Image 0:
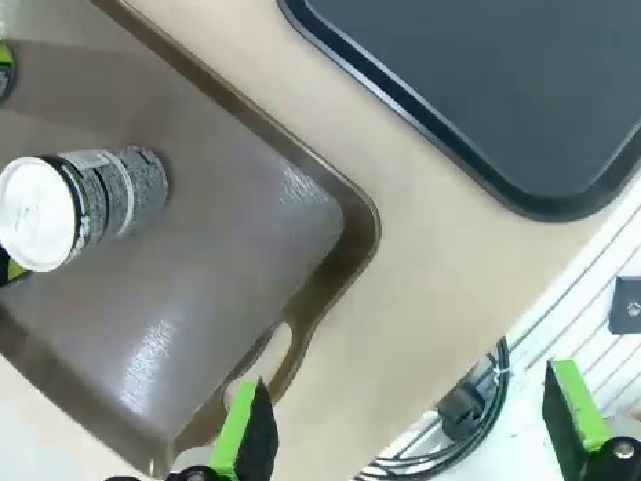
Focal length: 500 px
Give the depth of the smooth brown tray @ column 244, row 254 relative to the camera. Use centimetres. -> Roughly 33cm.
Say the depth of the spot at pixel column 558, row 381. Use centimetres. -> Roughly 11cm.
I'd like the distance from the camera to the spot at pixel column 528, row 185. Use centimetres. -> Roughly 29cm.
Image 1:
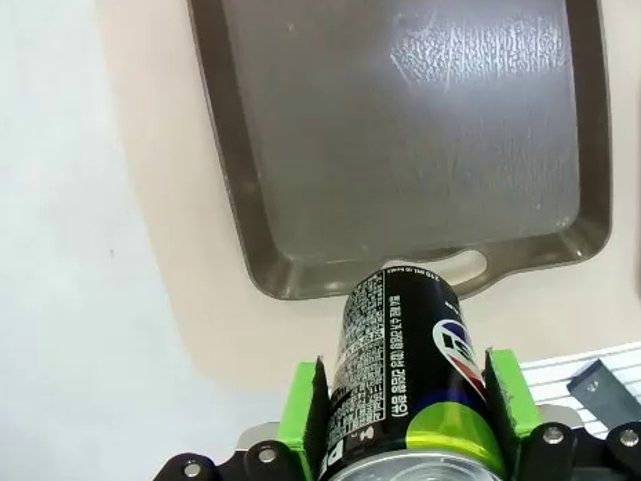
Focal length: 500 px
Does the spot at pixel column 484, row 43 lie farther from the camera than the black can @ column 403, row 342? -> Yes.
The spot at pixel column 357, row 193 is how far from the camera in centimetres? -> Roughly 38cm.
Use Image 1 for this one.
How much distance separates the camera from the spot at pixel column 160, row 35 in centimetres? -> Roughly 35cm.
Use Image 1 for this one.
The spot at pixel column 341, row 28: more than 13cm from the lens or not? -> Yes.
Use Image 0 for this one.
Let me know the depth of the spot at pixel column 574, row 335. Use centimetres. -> Roughly 47cm.
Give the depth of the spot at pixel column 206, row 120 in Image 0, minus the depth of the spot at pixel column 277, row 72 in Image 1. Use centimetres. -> -5cm.
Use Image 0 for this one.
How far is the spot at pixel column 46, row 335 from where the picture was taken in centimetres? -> Roughly 36cm.
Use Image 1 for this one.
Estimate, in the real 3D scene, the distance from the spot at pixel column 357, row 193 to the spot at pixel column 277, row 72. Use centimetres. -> Roughly 11cm.
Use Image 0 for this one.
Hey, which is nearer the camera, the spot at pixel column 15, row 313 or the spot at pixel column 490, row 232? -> The spot at pixel column 490, row 232.
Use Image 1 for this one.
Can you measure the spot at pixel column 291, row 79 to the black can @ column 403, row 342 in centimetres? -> Roughly 27cm.
